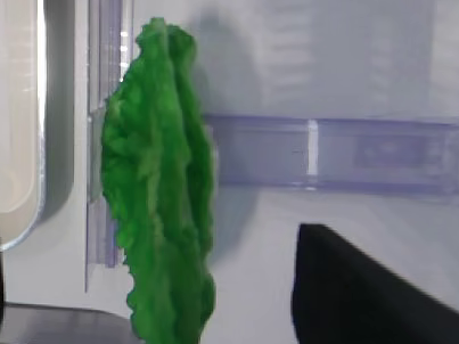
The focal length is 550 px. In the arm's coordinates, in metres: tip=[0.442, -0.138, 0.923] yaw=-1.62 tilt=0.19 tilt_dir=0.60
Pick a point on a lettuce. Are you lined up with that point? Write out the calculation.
Lettuce: pixel (157, 172)
Going straight down, the gripper lands at: (155, 230)
Gap right in the picture ≈ 0.000 m
Gap up in the picture ≈ 0.015 m
Picture right, in the arm's axes = (cos(yaw), sin(yaw)) = (cos(-1.62), sin(-1.62)) = (-0.049, -0.999)
Picture up, in the arm's axes = (-sin(yaw), cos(yaw)) = (0.999, -0.049)
Move = gap right · picture right + gap up · picture up = 0.000 · (-0.049, -0.999) + 0.015 · (0.999, -0.049) = (0.015, -0.001) m
Target = tip + move = (0.442, -0.138) + (0.015, -0.001) = (0.457, -0.139) m
Distance to move = √(0.015² + (-0.001)²) = 0.015 m
Lined up (within 0.02 m)? 0.015 < 0.02, so yes
